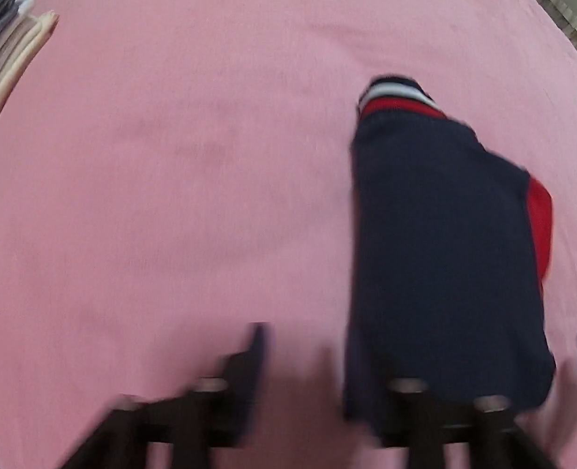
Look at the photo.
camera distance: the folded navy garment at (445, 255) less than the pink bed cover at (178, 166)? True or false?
True.

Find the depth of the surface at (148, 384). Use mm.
Approximately 152 mm.

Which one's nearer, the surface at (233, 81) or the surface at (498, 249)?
The surface at (498, 249).

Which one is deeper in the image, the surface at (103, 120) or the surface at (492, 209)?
The surface at (103, 120).

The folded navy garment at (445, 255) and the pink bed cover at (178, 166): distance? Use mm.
Approximately 185 mm.

